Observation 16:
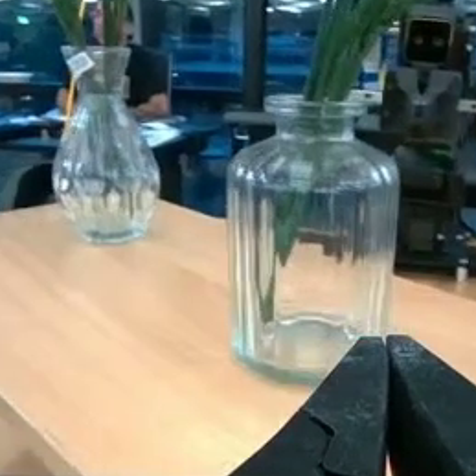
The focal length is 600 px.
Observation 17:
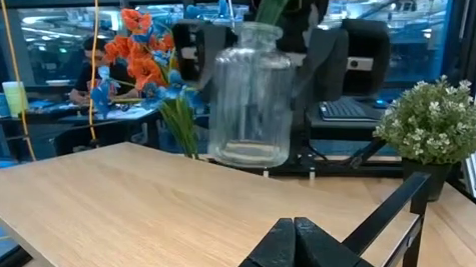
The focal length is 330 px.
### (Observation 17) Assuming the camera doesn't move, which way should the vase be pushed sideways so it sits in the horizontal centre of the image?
left

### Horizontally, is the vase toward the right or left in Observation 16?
right

